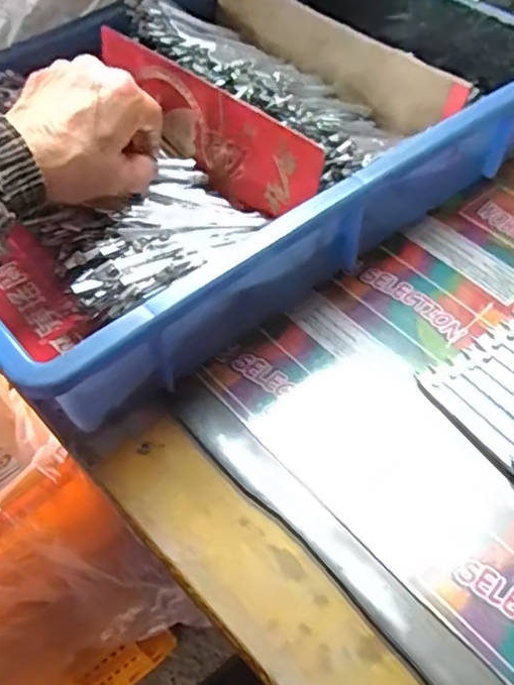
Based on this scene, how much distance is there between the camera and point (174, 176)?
437mm

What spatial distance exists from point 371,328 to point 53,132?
216 mm

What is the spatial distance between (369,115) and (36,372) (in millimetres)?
315

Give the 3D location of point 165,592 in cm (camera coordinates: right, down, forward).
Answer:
(-9.8, 26.7, 60.3)

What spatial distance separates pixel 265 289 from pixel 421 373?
108mm

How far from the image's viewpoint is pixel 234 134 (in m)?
0.418

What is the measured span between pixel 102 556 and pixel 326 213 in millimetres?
383

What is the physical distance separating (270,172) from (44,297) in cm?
17.1

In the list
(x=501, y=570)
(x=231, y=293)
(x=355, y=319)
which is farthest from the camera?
(x=355, y=319)

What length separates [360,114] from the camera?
1.513ft

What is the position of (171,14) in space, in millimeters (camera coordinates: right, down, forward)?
(-62, -232, 470)

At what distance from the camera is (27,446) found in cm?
51.0

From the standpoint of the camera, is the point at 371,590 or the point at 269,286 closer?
the point at 371,590

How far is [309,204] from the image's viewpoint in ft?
1.136

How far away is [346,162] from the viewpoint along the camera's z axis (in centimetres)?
38.2

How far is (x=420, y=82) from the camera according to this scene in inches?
16.47

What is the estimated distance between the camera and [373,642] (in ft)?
0.866

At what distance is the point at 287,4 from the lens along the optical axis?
19.06 inches

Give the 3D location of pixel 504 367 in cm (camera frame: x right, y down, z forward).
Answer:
(15.0, 1.7, 36.1)

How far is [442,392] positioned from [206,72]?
275 millimetres

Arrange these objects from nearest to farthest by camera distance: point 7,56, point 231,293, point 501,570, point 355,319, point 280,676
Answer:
point 280,676 → point 501,570 → point 231,293 → point 355,319 → point 7,56

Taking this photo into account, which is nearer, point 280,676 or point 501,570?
point 280,676

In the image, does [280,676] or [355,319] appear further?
[355,319]
